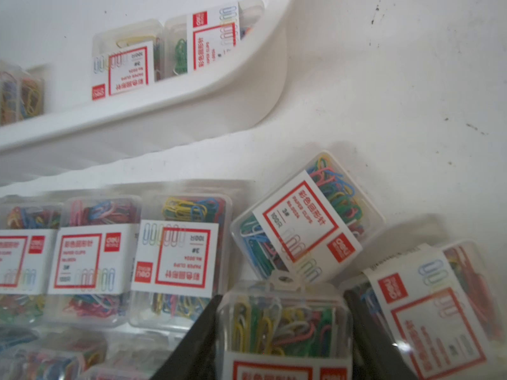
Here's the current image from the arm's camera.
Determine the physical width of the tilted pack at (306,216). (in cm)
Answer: About 6.9 cm.
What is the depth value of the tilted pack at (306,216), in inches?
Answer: About 4.4 in.
